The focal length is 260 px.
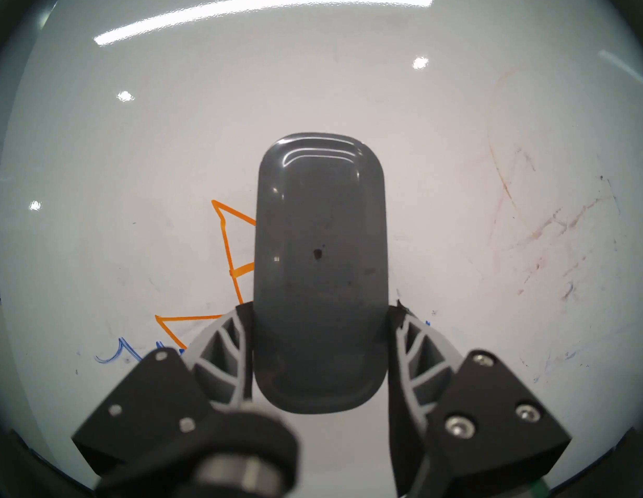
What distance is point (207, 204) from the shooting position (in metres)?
0.173

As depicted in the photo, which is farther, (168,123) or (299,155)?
(168,123)

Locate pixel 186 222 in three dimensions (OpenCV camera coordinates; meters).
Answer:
(-0.095, -0.019, 0.172)

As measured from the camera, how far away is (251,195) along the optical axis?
175mm

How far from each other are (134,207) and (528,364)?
13.29 inches

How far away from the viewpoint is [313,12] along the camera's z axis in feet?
0.573

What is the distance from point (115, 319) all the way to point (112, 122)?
0.152 m

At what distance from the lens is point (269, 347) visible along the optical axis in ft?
0.350

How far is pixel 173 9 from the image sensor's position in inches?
6.63

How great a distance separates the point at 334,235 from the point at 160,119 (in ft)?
0.544

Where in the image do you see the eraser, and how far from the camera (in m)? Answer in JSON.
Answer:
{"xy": [318, 263], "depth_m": 0.109}

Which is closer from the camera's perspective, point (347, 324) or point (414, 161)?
point (347, 324)

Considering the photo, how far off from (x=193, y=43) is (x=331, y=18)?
0.366 feet

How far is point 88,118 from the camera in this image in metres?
0.166

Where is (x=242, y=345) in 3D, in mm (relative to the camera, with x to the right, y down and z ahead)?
(-28, 34, 87)

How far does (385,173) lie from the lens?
179 millimetres

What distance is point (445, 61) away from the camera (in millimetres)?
181

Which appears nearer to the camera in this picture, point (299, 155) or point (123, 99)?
point (299, 155)
